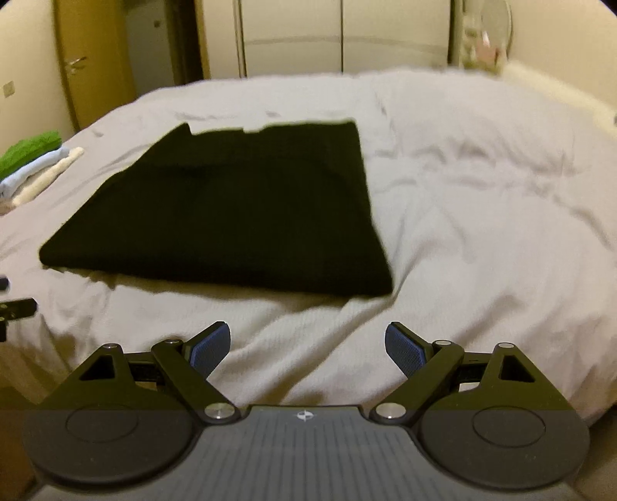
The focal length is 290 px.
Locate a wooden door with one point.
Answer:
(77,65)

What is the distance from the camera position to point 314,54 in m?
1.812

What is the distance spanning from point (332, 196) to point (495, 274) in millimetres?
199

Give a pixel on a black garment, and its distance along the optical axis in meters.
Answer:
(231, 215), 0.301 meters

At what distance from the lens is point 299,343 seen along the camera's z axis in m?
0.216

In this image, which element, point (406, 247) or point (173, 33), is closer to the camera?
point (406, 247)

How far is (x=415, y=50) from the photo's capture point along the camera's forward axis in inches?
67.32

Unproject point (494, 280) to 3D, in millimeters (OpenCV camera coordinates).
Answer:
(187, 19, 238)

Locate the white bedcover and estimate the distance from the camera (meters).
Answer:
(481, 192), 0.371 meters

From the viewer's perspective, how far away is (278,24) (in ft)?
5.343

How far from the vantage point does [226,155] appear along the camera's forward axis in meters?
0.460

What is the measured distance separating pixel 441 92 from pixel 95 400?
2.817 feet

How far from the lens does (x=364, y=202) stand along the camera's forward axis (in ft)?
1.011

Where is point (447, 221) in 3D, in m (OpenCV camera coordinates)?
(0.171, -0.047, 0.314)

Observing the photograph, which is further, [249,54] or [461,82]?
[249,54]

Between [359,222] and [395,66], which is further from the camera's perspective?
[395,66]

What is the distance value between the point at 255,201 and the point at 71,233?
0.262 meters

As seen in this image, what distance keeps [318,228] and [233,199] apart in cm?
11.3

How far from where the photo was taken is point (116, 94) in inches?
66.03

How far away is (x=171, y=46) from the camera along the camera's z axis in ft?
7.702
